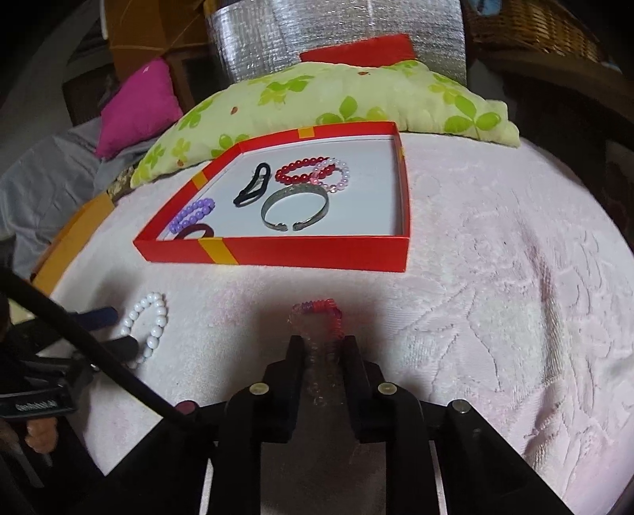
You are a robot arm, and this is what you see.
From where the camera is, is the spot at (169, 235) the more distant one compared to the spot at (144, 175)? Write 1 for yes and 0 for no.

0

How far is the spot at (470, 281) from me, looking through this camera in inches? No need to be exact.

6in

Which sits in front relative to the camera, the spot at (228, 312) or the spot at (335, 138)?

the spot at (228, 312)

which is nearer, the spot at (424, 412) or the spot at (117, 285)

the spot at (424, 412)

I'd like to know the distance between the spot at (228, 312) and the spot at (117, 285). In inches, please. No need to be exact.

7in

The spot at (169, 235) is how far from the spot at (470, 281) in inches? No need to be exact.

12in

